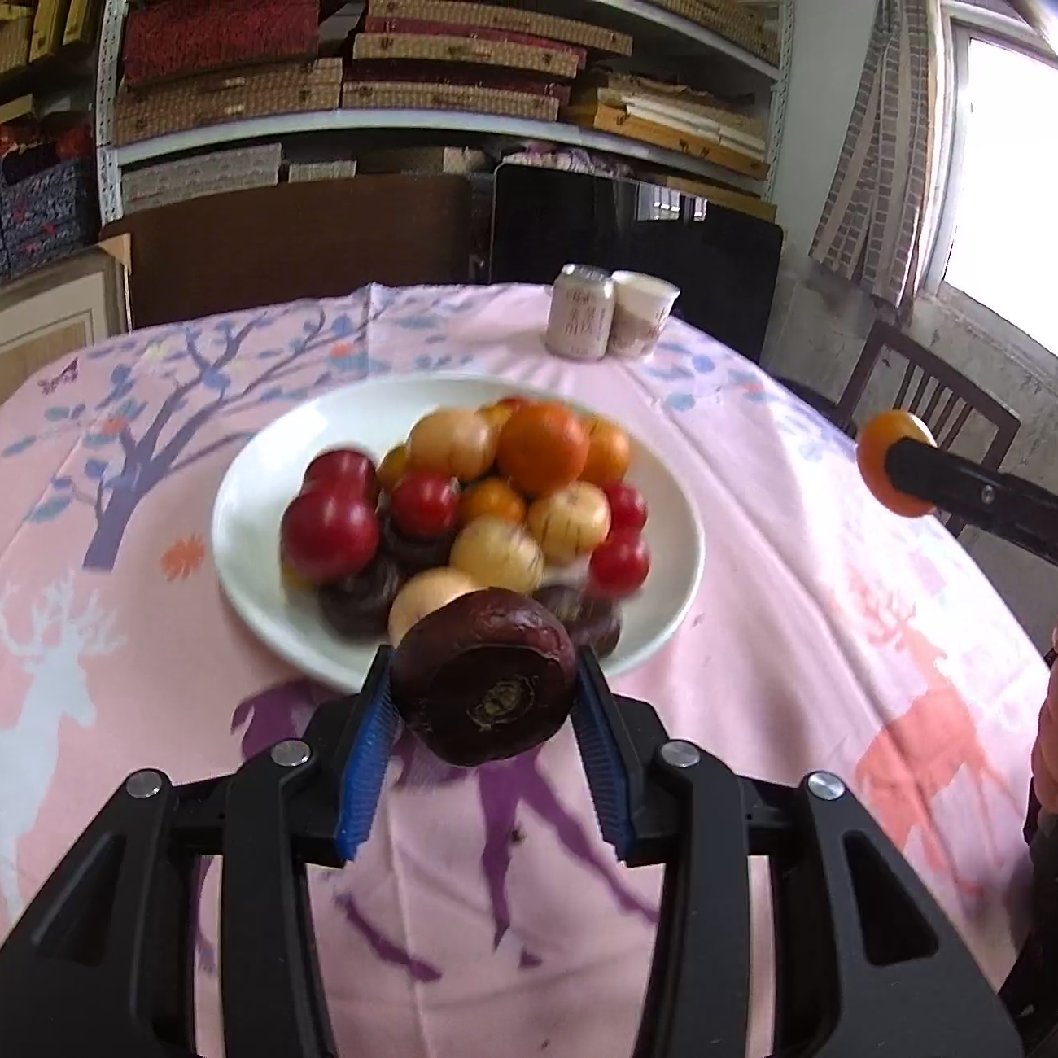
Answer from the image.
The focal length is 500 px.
Told to pick the object farther right in the photo, which should the robot choose: the red tomato at pixel column 425, row 501 or the paper cup at pixel column 642, row 306? -> the paper cup
Leaving out the nearer of the orange at pixel column 542, row 439 and the paper cup at pixel column 642, row 306 to the camera, is the paper cup at pixel column 642, row 306 the one left? -> yes
